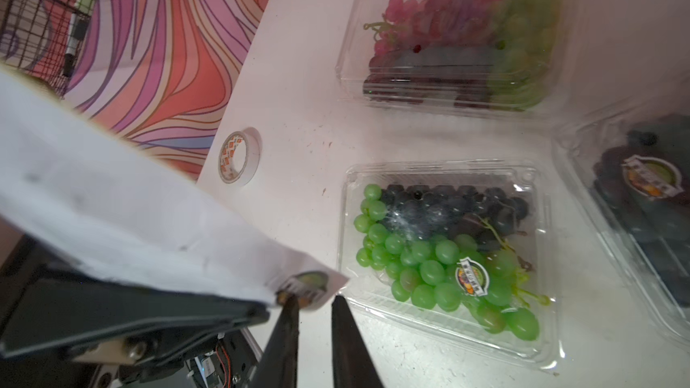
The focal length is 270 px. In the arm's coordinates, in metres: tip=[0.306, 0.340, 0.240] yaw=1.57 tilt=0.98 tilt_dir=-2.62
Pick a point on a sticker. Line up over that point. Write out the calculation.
Sticker: at (472, 272)
Spot straight below the gripper: (440, 284)
Gap right in the picture ≈ 0.025 m
Gap up in the picture ≈ 0.009 m
Picture right, in the arm's axes = (cos(yaw), sin(yaw)) = (cos(1.57), sin(1.57)) = (0.001, 1.000)
Picture up, in the arm's axes = (-sin(yaw), cos(yaw)) = (-1.000, 0.001)
Move = gap right × picture right + gap up × picture up = 0.025 × (0.001, 1.000) + 0.009 × (-1.000, 0.001) = (-0.009, 0.025) m
New position = tip + move = (0.306, 0.340) + (-0.009, 0.025) = (0.297, 0.365) m
Length of the move = √((-0.009)² + 0.025²) = 0.027 m
Lined up to begin with (within 0.02 m)? 0.027 ≥ 0.02, so no
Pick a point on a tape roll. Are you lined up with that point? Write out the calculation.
Tape roll: at (239, 154)
Spot straight below the gripper: (440, 284)
Gap right in the picture ≈ -0.339 m
Gap up in the picture ≈ 0.188 m
Picture right, in the arm's axes = (cos(yaw), sin(yaw)) = (cos(1.57), sin(1.57)) = (0.001, 1.000)
Picture up, in the arm's axes = (-sin(yaw), cos(yaw)) = (-1.000, 0.001)
Move = gap right × picture right + gap up × picture up = -0.339 × (0.001, 1.000) + 0.188 × (-1.000, 0.001) = (-0.188, -0.339) m
New position = tip + move = (0.306, 0.340) + (-0.188, -0.339) = (0.118, 0.001) m
Length of the move = √((-0.188)² + (-0.339)²) = 0.388 m
Lined up (within 0.02 m)? 0.388 ≥ 0.02, so no
